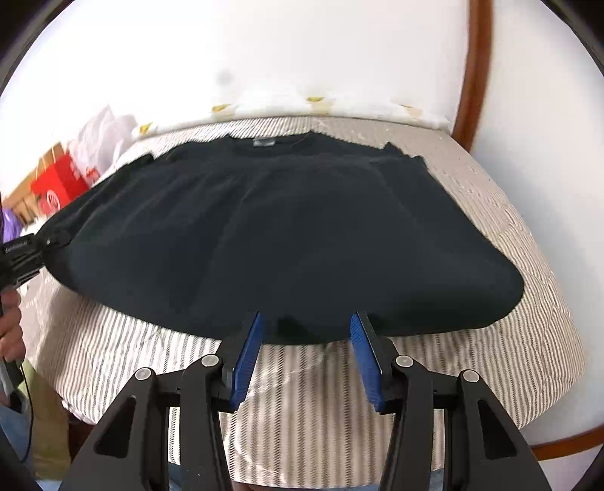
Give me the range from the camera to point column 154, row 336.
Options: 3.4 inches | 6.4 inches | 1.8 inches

6.4 inches

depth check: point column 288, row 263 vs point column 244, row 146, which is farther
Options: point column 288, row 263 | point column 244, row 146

point column 244, row 146

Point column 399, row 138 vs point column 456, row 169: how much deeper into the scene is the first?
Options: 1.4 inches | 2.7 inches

2.7 inches

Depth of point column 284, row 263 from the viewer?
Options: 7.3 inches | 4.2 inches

7.3 inches

